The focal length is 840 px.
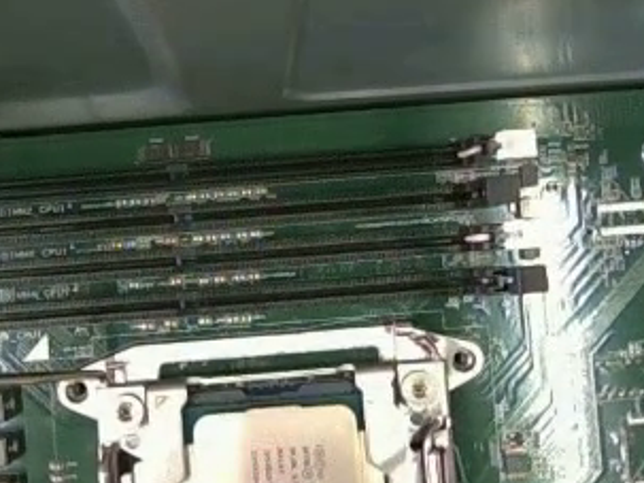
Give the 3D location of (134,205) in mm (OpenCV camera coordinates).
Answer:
(-46, -9, 203)

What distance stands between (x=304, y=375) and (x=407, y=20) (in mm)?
93

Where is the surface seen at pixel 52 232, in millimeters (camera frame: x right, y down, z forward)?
(-66, -2, 201)

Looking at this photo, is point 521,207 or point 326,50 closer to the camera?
point 326,50

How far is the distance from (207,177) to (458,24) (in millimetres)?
79

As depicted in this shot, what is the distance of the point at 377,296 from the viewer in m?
0.206

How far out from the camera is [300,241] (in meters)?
0.205

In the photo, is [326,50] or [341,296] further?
[341,296]

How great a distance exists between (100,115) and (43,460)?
3.33 inches

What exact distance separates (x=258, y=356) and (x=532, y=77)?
3.65 inches

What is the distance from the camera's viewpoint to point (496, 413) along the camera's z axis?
0.209 m

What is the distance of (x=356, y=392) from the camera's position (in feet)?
0.659

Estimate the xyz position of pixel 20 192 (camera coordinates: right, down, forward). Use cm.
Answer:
(-7.4, -1.2, 20.0)

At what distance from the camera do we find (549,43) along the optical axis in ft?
0.556

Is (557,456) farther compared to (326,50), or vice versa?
(557,456)

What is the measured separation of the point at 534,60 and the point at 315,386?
0.291 feet

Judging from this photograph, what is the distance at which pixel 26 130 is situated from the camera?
0.676 ft

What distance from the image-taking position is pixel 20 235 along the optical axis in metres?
0.200

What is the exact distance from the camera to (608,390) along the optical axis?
0.694ft

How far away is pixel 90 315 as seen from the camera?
0.201 meters

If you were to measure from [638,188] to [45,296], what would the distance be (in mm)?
148
